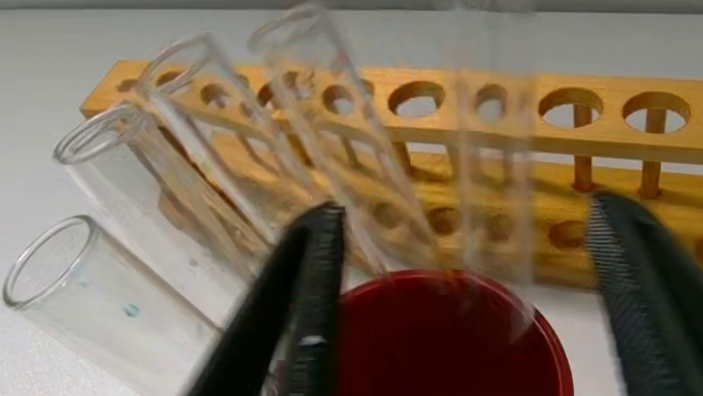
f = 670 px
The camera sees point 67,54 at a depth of 55.8 cm.
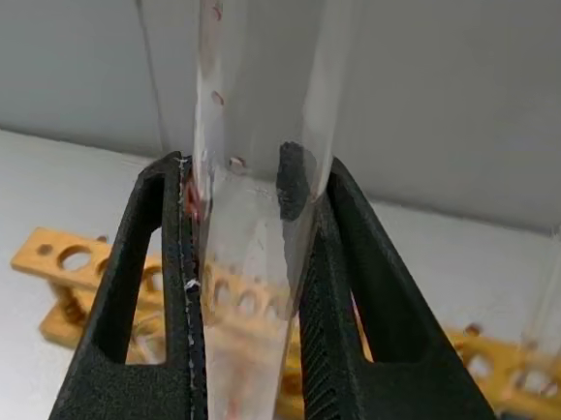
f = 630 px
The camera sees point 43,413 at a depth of 40.1 cm.
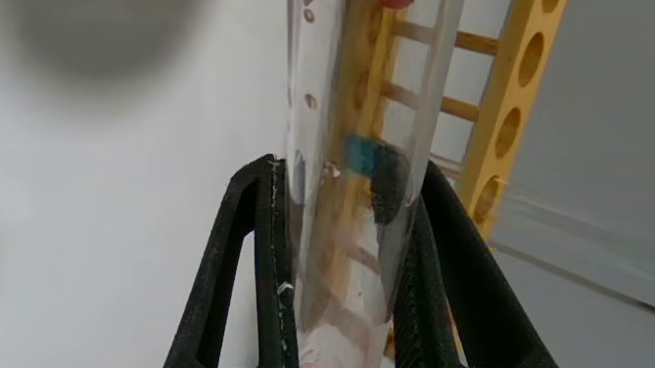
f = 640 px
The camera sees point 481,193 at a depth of 26.6 cm.
